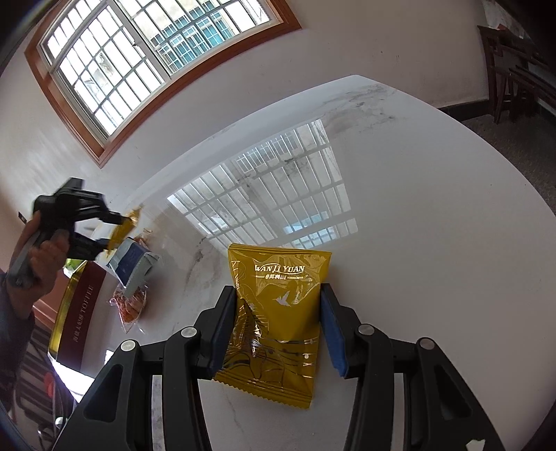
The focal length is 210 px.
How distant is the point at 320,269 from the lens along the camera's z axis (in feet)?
0.363

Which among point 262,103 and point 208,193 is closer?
point 208,193

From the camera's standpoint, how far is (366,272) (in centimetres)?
12.5

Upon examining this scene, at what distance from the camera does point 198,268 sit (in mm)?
202

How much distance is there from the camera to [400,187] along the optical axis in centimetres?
15.1

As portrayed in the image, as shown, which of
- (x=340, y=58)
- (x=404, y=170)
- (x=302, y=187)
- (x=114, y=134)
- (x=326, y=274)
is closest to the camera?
(x=326, y=274)

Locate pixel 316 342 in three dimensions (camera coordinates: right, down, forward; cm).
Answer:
(2.0, 5.5, 9.8)

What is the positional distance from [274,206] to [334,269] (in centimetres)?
9.5

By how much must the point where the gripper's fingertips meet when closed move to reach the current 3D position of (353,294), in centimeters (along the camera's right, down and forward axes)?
(4.6, -0.1, -0.9)

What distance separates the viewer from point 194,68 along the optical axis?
2.583 ft

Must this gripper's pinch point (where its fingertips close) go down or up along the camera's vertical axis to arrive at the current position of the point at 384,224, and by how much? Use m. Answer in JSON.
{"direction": "up", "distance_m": 0.044}

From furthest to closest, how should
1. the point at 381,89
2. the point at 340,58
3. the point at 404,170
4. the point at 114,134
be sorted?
the point at 114,134 → the point at 340,58 → the point at 381,89 → the point at 404,170

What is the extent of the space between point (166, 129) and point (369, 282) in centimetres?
130.3

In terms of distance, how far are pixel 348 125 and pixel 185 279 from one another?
0.273 metres

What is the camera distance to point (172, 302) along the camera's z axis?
7.42 inches

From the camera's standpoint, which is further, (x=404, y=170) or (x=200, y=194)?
(x=200, y=194)

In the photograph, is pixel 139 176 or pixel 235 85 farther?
pixel 139 176

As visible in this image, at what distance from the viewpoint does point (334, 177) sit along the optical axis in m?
0.194

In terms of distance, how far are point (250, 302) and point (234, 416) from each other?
8.3 cm

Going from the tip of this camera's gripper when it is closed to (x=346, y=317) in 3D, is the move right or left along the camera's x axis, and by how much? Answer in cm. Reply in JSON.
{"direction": "right", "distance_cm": 2.9}

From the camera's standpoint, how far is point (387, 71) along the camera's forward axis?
0.823m

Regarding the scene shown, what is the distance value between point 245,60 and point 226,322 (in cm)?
116.7

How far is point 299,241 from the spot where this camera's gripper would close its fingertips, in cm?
5.1

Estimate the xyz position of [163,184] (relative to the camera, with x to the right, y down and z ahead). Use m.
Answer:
(-0.286, -0.130, 0.477)

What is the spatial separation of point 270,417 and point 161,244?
25.9 centimetres

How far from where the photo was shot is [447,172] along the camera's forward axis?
0.445 feet

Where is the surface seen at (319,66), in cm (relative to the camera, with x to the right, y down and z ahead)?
(22.2, -87.9, 83.7)
